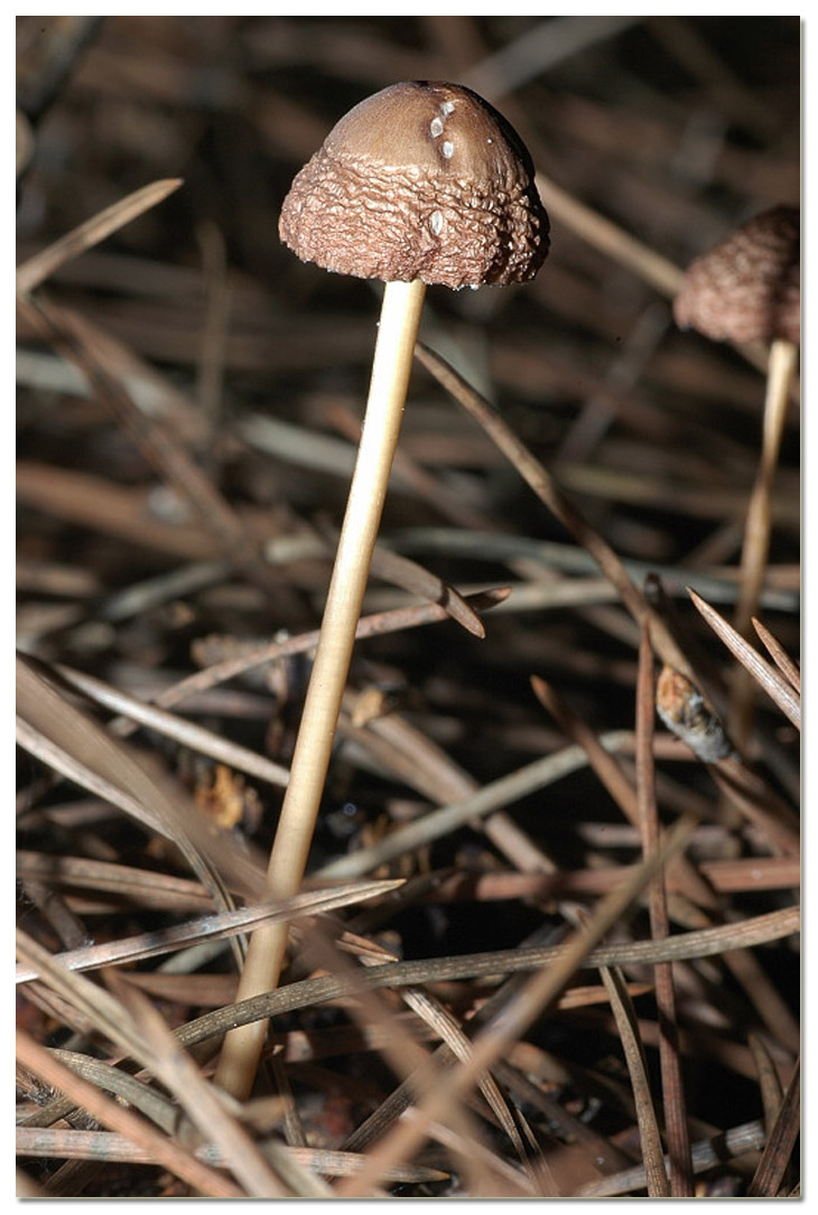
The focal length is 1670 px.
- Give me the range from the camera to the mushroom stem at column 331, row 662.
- about 4.3 in
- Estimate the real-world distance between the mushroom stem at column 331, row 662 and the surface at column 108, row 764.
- about 0.9 in
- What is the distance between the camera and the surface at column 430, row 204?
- about 4.0 in
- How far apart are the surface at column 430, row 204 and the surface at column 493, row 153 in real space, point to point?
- about 0.2 in
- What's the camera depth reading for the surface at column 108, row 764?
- about 4.7 in
